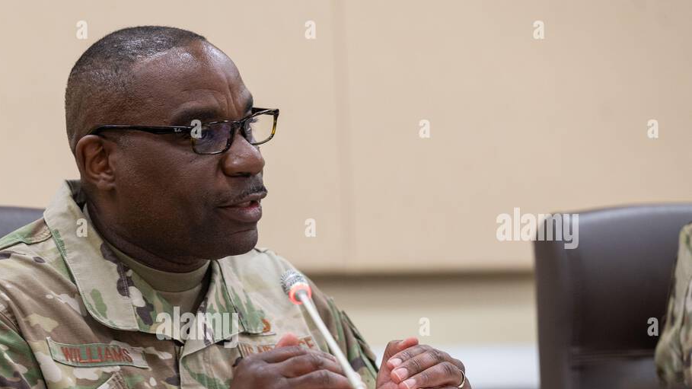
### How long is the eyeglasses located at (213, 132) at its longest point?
0.6 ft

